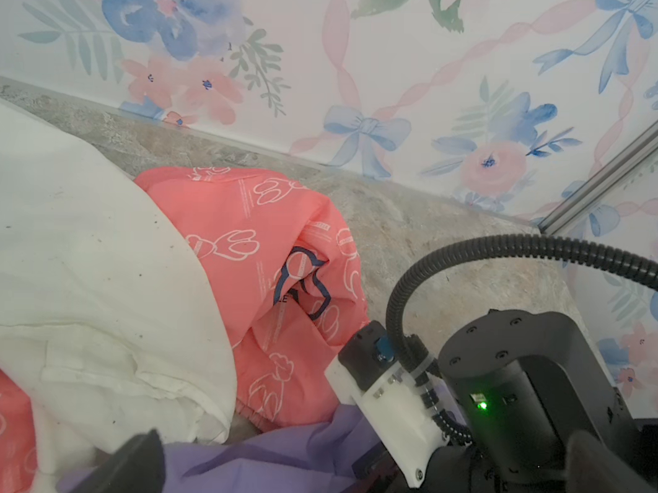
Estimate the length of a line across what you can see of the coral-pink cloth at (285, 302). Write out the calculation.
Physical span ≈ 24.6 cm
Edges: (226, 168), (333, 411)
Apparent span = √((333 - 226)² + (411 - 168)²) = 266 px
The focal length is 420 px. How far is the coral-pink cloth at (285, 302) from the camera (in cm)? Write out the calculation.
Distance = focal length · physical span / apparent span = 420 · 24.6 / 266 = 38.8 cm
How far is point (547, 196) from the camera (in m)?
0.87
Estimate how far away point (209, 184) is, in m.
0.41
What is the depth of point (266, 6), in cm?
49.5
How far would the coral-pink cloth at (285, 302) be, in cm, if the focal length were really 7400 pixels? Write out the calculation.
Distance = focal length · physical span / apparent span = 7400 · 24.6 / 266 = 684.4 cm
